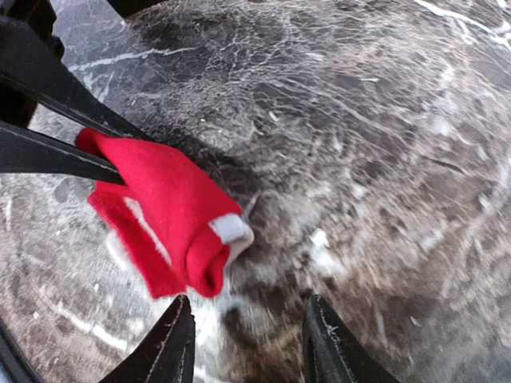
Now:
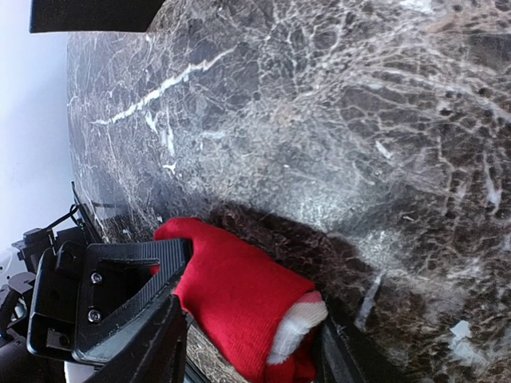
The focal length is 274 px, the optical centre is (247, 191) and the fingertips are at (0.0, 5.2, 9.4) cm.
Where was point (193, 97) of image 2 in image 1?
[144, 69]
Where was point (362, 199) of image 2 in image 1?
[252, 143]
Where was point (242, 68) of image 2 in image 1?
[195, 60]
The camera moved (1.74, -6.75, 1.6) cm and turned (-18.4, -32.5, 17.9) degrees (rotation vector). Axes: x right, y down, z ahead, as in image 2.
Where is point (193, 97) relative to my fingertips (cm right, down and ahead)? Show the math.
Same point in image 1: (144, 69)
Lens distortion: large, but it has little effect on this depth
With the camera's turn undone = (144, 69) rotated by (18.4, 32.5, -17.9) degrees = (248, -20)
Parallax in y = -20 - 97 = -117 px
Pixels from centre = -20 - 191 = -211 px
Depth = (focal length × move down - pixels from centre × move ahead) / parallax = (274 × (-6.75) - (-211) × 1.6) / (-117) = (-1849.5 - (-337.6)) / (-117) = -1511.9 / (-117) = 12.9 cm
Right of the camera ≈ -2.7 cm
Down from the camera ≈ -4.6 cm
Offset = (right, down, depth) - fingertips = (-2.7, -4.6, 12.9) - (0.0, 5.2, 9.4) = (-2.7, -9.8, 3.5) cm
Between the fingers? no
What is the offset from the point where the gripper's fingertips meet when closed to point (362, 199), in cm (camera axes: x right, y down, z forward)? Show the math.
Same point in image 1: (252, 143)
Lens distortion: small
With the camera's turn undone = (252, 143) rotated by (18.4, 32.5, -17.9) degrees = (401, -7)
Parallax in y = -7 - 199 = -206 px
Pixels from centre = -7 - 191 = -198 px
Depth = (focal length × move down - pixels from centre × move ahead) / parallax = (274 × (-6.75) - (-198) × 1.6) / (-206) = (-1849.5 - (-316.8)) / (-206) = -1532.7 / (-206) = 7.4 cm
Right of the camera ≈ 3.3 cm
Down from the camera ≈ 0.3 cm
Offset = (right, down, depth) - fingertips = (3.3, 0.3, 7.4) - (0.0, 5.2, 9.4) = (3.3, -4.9, -2.0) cm
Between the fingers? no
